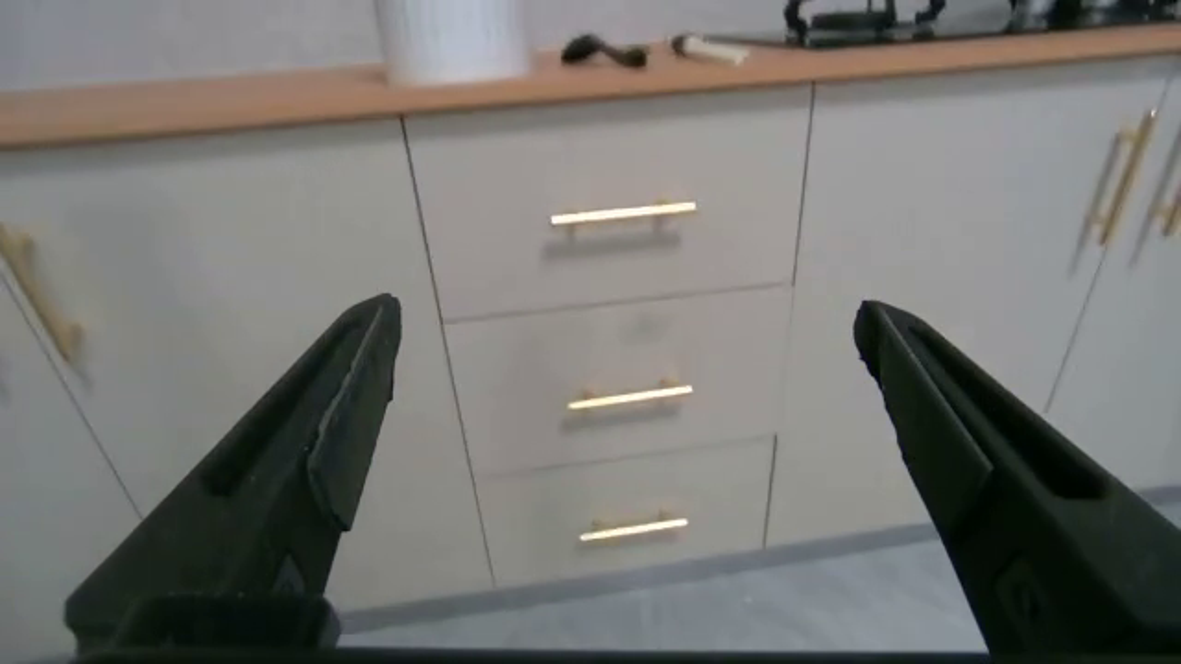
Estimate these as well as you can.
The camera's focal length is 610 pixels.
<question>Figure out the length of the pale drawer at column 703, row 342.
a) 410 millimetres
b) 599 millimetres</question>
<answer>a)</answer>
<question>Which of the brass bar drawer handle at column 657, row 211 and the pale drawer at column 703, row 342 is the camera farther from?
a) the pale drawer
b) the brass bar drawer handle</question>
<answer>a)</answer>
